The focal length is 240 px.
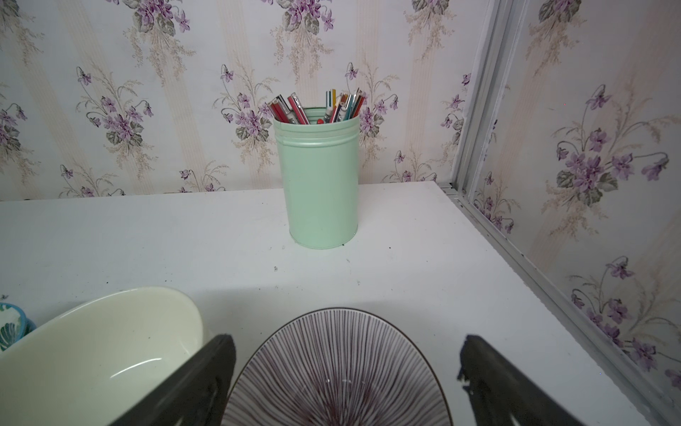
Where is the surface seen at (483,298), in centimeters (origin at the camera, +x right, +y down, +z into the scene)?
(15.5, 8.9, 26.3)

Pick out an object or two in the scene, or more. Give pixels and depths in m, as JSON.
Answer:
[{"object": "purple bowl", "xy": [339, 376], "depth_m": 0.167}]

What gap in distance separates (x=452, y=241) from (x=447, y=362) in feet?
0.558

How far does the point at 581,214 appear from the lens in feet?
1.004

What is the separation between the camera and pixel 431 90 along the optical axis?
45.2 centimetres

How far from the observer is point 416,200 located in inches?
17.26

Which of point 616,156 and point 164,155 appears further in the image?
point 164,155

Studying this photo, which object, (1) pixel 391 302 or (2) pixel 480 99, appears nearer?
(1) pixel 391 302

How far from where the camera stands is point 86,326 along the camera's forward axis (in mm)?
150

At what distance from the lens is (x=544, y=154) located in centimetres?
35.3

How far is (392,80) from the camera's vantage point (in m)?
0.439

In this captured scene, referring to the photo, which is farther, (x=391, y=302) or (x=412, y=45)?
(x=412, y=45)

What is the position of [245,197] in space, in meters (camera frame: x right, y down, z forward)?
(-0.183, -0.023, 0.449)

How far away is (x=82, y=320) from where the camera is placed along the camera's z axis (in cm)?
14.9

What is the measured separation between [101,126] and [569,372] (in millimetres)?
725

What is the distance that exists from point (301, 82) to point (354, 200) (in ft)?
0.794

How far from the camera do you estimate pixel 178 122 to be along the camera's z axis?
1.446 ft

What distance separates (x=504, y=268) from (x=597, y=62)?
250mm
